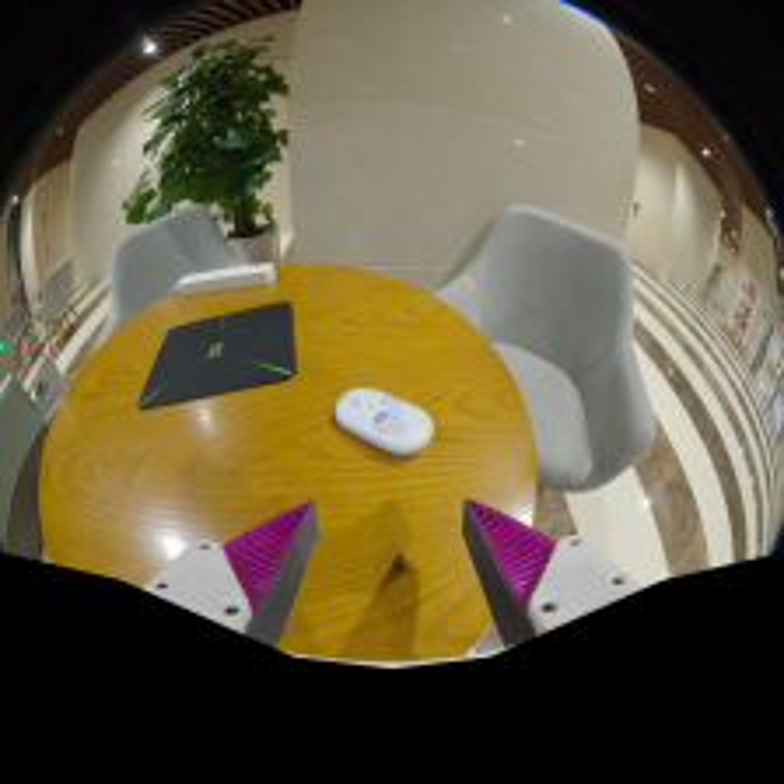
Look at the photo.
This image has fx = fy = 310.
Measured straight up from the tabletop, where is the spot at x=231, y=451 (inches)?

0.0 inches

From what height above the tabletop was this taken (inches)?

10.5 inches

